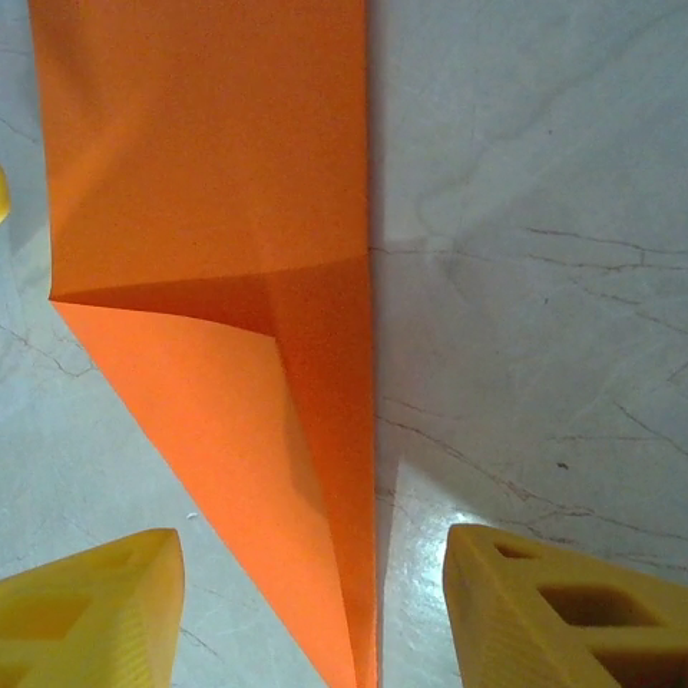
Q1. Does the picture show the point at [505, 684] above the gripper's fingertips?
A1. no

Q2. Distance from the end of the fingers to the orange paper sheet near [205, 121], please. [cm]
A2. 9.8

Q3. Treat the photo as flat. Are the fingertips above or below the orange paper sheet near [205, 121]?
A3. below

